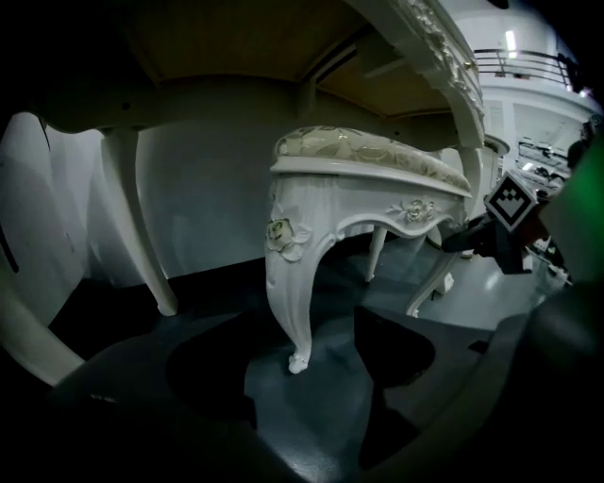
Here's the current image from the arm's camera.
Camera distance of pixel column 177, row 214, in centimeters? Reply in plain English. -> In this image, the depth of pixel column 177, row 214 is roughly 32 centimeters.
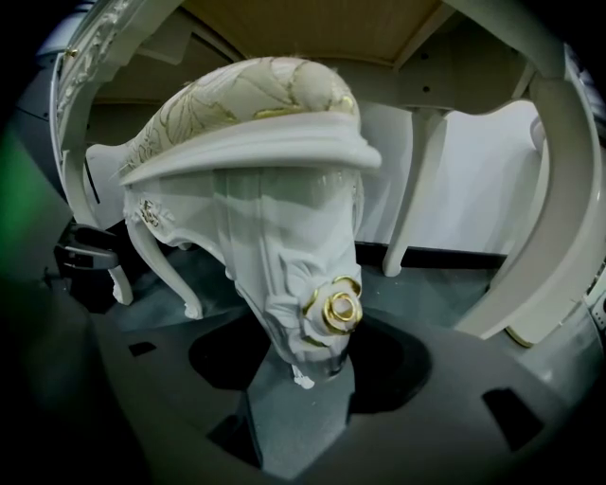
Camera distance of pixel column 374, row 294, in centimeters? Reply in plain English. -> In this image, the depth of pixel column 374, row 294 is roughly 44 centimeters.
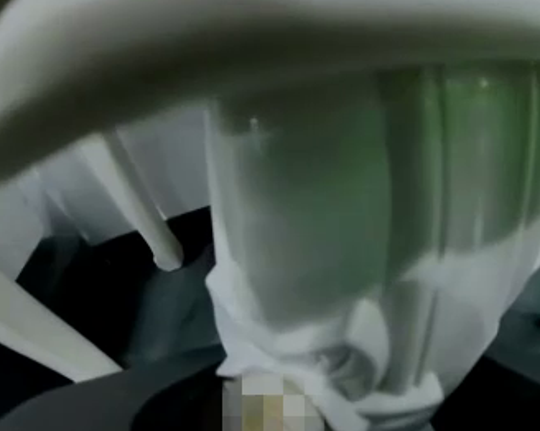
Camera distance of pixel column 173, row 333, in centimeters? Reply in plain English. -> In this image, the depth of pixel column 173, row 333 is roughly 50 centimeters.
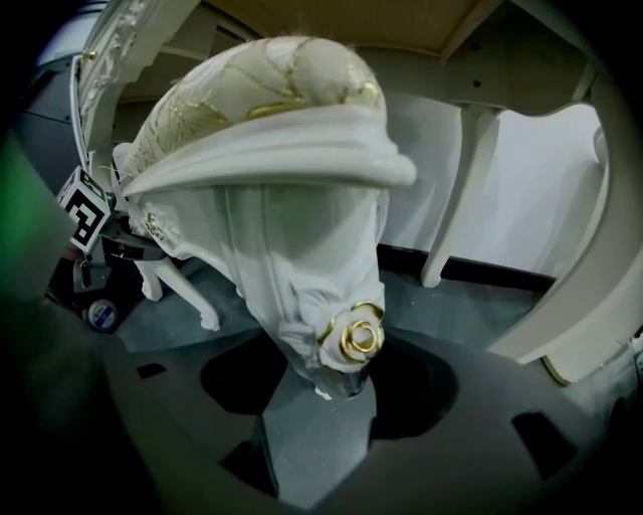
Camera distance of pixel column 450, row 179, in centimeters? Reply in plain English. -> In this image, the depth of pixel column 450, row 179 is roughly 31 centimeters.
